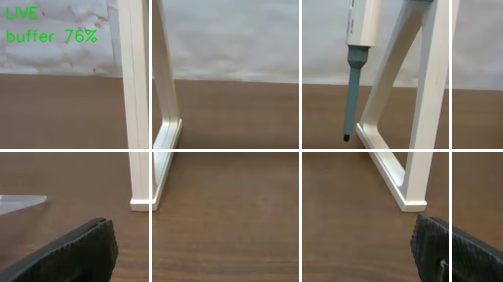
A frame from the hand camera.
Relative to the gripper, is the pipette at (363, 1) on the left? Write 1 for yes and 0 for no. 0
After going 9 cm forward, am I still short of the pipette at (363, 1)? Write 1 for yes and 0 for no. 1
